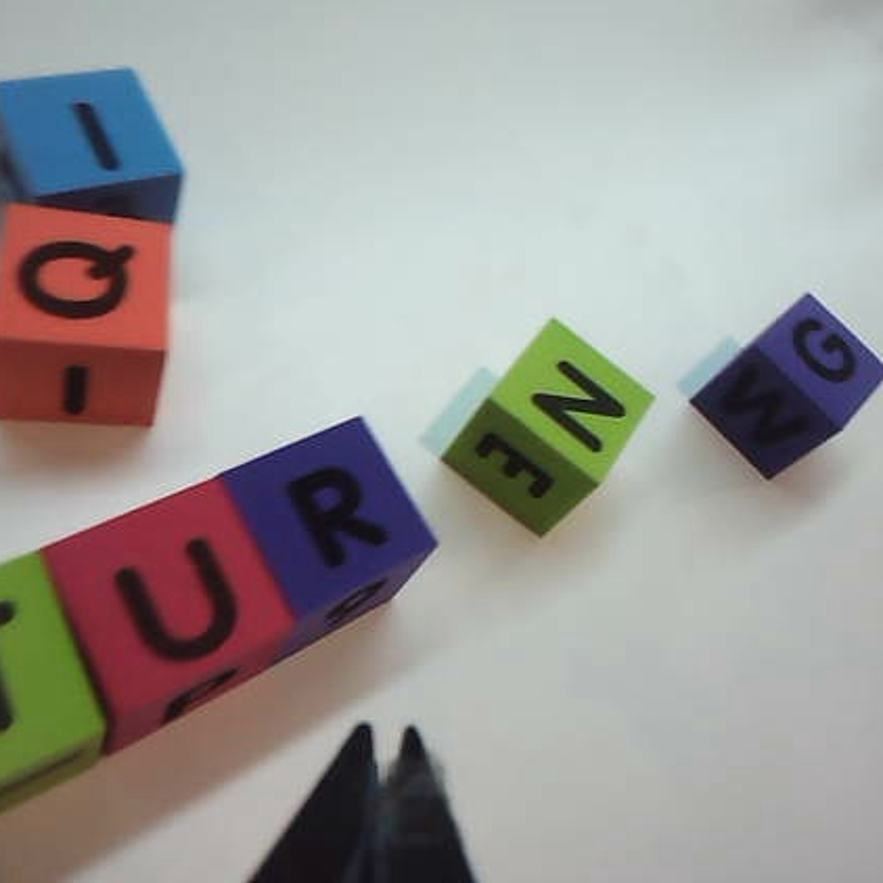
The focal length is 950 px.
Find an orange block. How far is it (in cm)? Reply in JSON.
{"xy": [78, 317], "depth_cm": 29.1}
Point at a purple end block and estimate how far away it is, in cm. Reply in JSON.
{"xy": [335, 522], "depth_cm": 28.7}
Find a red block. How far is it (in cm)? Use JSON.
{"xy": [176, 609], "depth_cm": 25.7}
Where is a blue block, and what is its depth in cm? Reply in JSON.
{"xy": [78, 139], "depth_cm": 32.5}
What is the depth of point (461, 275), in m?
0.424
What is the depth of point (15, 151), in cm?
31.5
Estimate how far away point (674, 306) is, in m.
0.464
